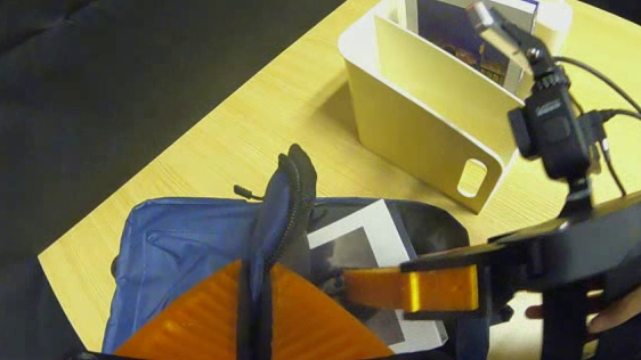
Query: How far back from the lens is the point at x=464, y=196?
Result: 43.4 cm
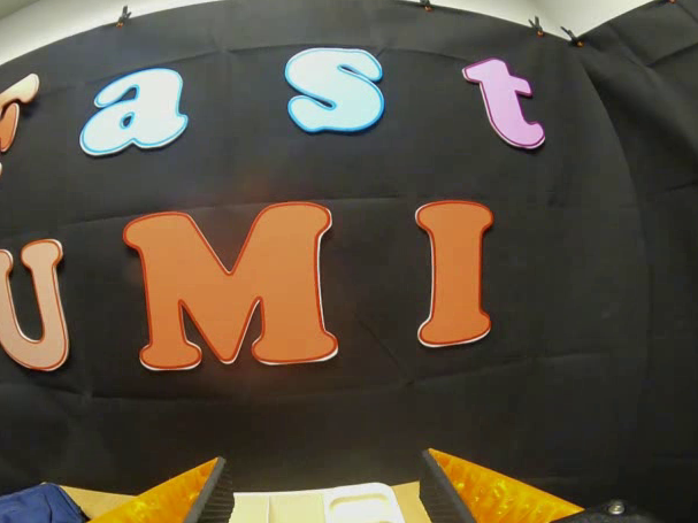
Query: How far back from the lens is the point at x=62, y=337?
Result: 64.3 cm
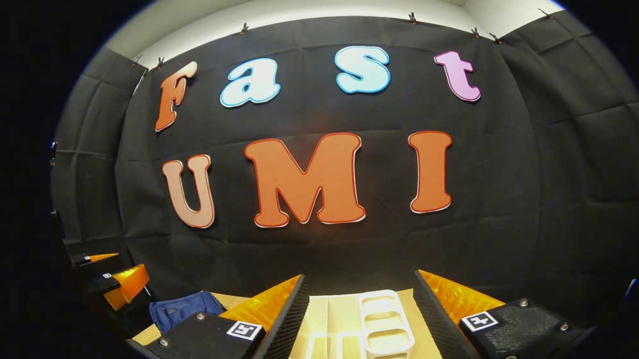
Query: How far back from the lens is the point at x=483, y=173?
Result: 66.9 cm
